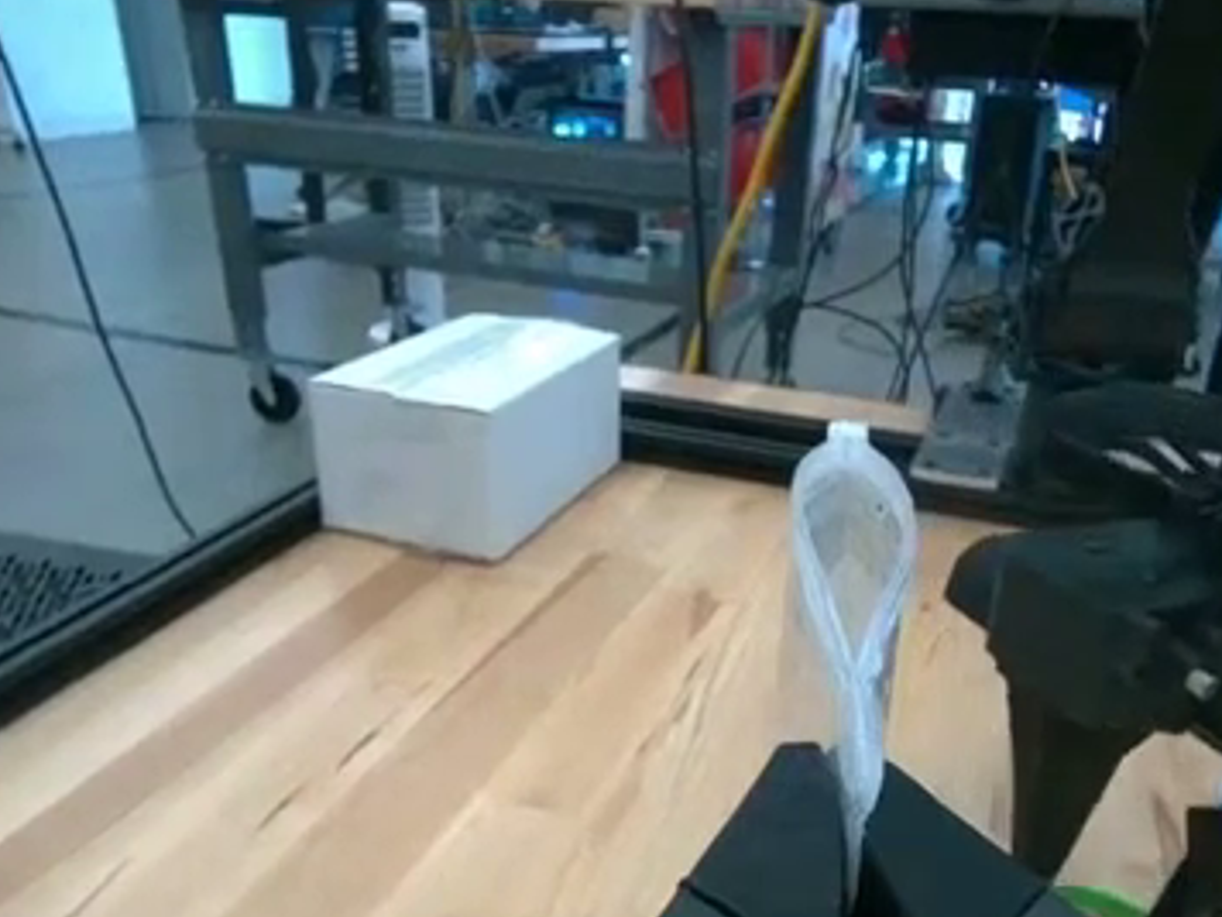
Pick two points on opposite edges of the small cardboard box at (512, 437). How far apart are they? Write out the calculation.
Real span: about 17.4 cm
Endpoints: (314, 437), (619, 437)
Span in pixels = 619 - 314 = 305 px
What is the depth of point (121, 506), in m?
2.30
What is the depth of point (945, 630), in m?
0.52
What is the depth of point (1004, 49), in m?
0.92
